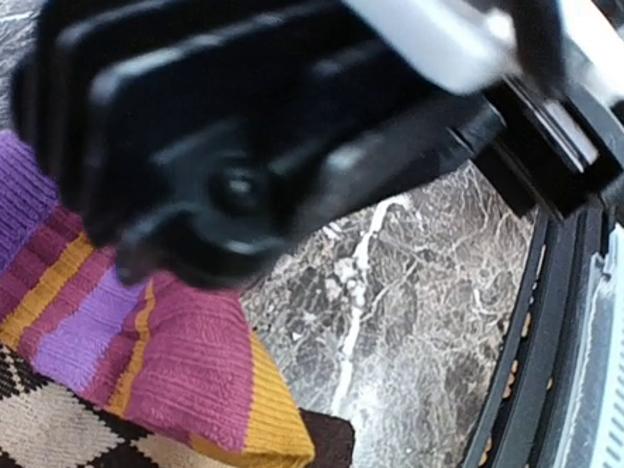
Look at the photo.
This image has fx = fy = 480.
how far away is the spot at (559, 143) from the camera in this shot
Report lengths in cm. Number only.
=> 9.2
how much farther is the spot at (269, 296) compared to the spot at (68, 441)
Report lengths in cm. Number only.
=> 6.8
As seen in the photo, which lies farther from the camera: the spot at (213, 329) or the spot at (550, 127)?
=> spot at (213, 329)
Which is further off, the spot at (604, 317) or the spot at (323, 444)?
=> spot at (604, 317)
what is distance between the spot at (68, 441) and the spot at (213, 329)
Report lengths in cm. Number only.
=> 7.7
